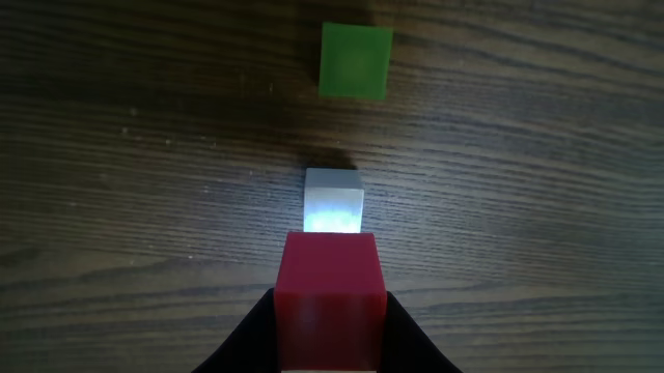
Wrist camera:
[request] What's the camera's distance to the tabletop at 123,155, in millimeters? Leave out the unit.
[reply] 165
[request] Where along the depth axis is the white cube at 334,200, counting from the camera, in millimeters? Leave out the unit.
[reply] 144
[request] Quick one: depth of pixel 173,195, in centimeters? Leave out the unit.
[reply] 17.2
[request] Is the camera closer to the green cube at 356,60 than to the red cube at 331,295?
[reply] no
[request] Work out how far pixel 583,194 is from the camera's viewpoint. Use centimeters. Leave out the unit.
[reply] 17.7
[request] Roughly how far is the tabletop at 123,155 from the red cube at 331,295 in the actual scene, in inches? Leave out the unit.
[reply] 5.5
